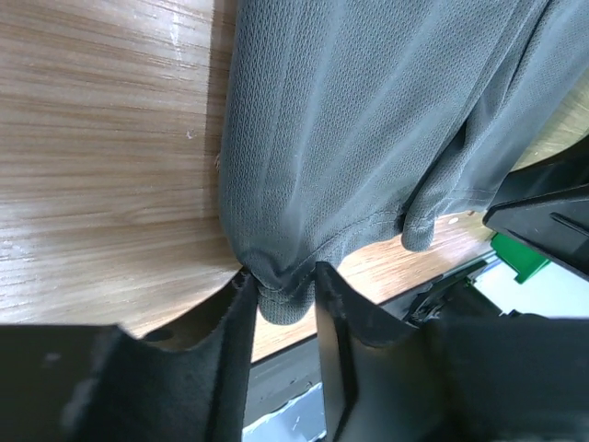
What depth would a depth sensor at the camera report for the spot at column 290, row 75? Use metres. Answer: 0.089
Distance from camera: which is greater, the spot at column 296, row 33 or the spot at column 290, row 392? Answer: spot at column 290, row 392
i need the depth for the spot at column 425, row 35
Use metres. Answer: 0.112
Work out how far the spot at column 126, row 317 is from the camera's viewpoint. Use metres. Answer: 0.120
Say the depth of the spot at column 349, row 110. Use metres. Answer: 0.114
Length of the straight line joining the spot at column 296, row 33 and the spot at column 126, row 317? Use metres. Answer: 0.101
